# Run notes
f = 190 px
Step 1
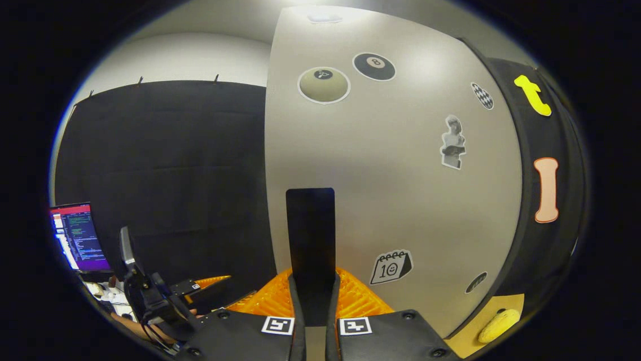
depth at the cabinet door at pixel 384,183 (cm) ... 12.9
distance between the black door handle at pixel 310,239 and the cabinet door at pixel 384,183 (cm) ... 7.2
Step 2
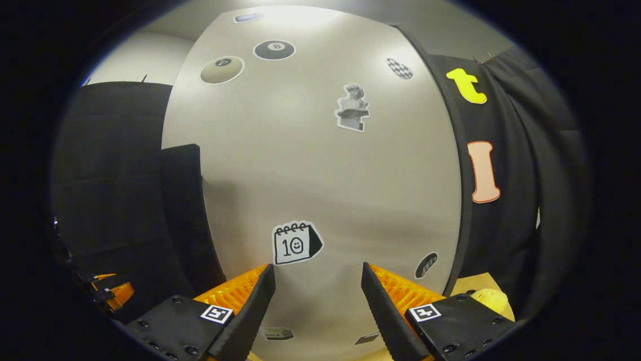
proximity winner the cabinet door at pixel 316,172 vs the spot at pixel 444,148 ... cabinet door at pixel 316,172
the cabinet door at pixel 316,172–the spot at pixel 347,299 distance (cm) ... 15.1
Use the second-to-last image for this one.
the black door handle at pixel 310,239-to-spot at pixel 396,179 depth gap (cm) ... 2.9
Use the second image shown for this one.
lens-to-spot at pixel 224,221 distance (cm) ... 12.6
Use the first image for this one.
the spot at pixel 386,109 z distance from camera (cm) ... 13.1
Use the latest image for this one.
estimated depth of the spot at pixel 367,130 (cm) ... 15.9
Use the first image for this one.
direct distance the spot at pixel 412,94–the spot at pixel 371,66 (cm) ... 4.8
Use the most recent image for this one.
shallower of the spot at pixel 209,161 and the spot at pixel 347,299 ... spot at pixel 209,161
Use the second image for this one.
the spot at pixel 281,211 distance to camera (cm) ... 13.8
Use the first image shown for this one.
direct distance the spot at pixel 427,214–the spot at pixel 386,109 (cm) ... 10.4
